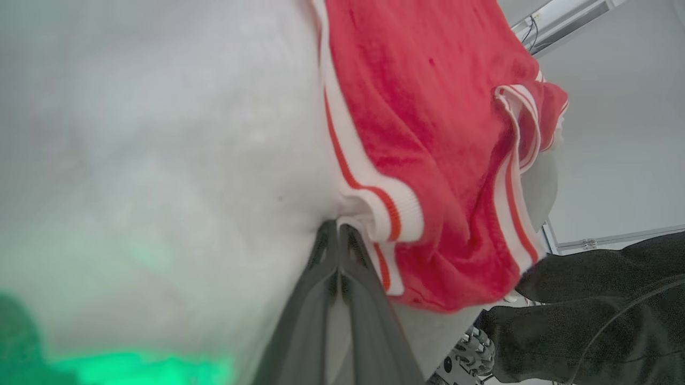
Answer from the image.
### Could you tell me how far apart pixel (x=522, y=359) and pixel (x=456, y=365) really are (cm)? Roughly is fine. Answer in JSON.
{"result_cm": 15}

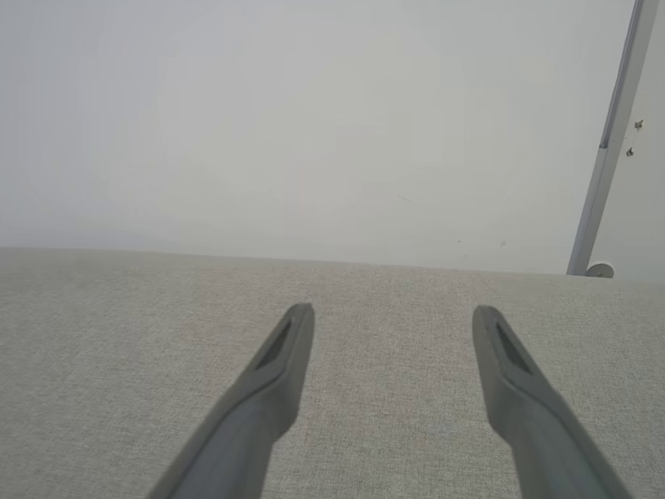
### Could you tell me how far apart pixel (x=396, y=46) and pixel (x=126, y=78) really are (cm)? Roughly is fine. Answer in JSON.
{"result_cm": 36}

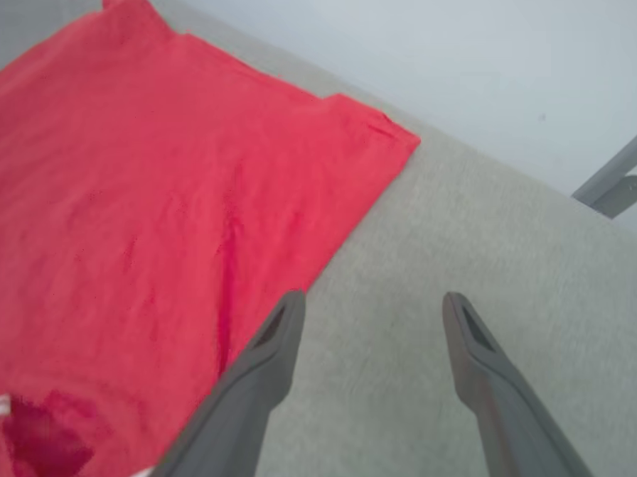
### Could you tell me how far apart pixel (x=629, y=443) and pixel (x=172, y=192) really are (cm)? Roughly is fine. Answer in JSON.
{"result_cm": 38}

